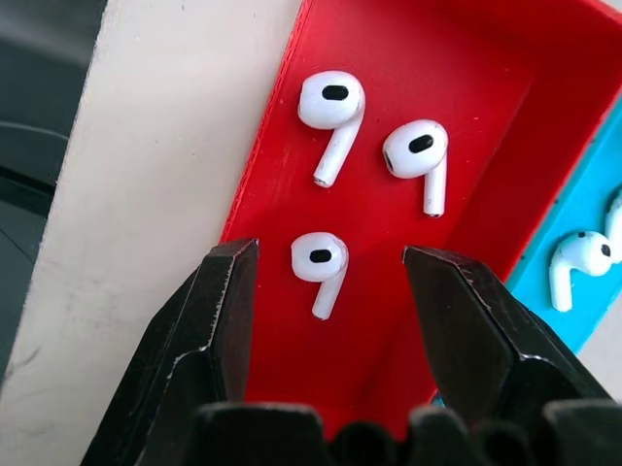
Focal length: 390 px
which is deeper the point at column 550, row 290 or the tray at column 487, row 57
The point at column 550, row 290.
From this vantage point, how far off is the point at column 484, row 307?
7.0 cm.
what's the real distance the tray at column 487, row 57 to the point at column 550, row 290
8.6 cm.
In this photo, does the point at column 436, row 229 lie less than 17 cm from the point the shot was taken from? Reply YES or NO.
YES.
